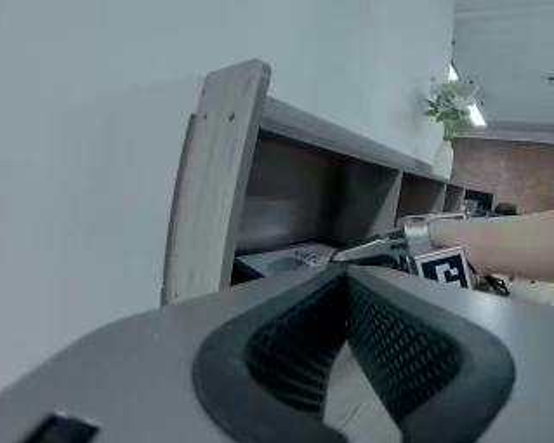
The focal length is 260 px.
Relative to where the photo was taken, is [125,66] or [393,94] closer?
[125,66]

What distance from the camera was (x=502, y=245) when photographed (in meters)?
0.232

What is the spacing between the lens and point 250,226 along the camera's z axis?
0.422 m

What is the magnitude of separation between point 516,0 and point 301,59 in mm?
2542

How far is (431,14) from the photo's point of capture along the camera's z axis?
635 mm

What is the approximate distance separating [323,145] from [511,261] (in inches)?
9.97

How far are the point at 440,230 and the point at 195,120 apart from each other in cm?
32.8

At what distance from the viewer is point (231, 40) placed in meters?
0.304

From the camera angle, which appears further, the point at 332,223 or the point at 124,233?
the point at 332,223

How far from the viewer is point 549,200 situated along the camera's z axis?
3.796 metres

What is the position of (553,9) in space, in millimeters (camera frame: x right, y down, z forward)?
(2198, -1575, 869)

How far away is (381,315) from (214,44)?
1.148 ft

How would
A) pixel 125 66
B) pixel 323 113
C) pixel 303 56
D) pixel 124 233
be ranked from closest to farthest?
pixel 125 66, pixel 124 233, pixel 303 56, pixel 323 113

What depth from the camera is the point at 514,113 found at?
134.81 inches

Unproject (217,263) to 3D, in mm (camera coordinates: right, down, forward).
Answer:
(-51, 37, 242)

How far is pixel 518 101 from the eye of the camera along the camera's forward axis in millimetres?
2923

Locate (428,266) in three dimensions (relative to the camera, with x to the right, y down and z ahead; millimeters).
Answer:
(153, 55, 253)

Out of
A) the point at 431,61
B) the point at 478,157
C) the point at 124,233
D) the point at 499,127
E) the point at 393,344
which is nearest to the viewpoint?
the point at 393,344

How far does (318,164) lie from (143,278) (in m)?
0.333

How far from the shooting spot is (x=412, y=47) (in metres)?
0.593

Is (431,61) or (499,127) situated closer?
(431,61)

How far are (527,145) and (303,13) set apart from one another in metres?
6.608

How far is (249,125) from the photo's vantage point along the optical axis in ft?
0.696
